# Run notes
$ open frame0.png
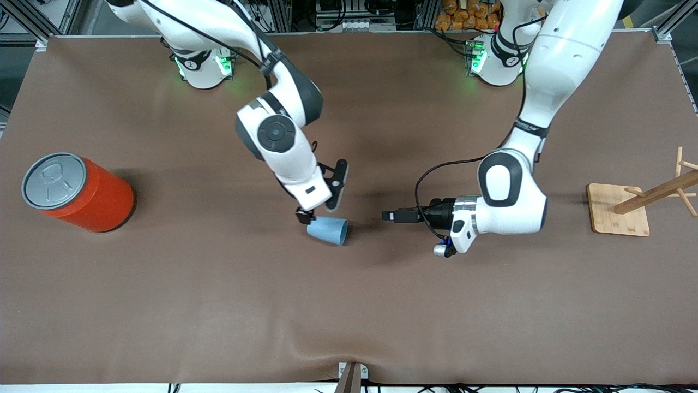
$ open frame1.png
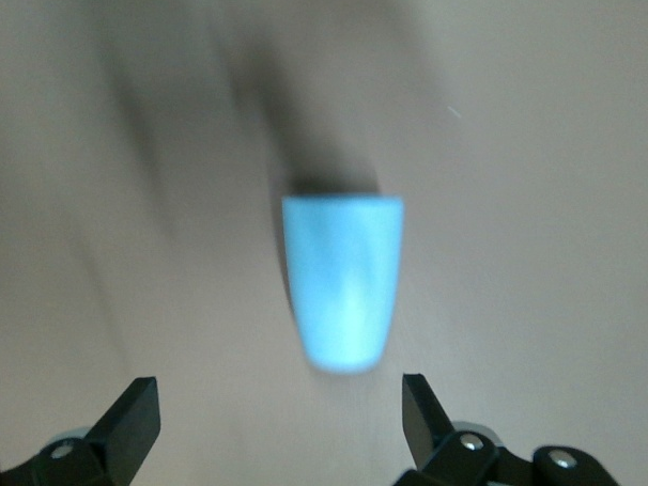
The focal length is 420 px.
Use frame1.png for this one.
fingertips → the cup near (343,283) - 4.6 in.
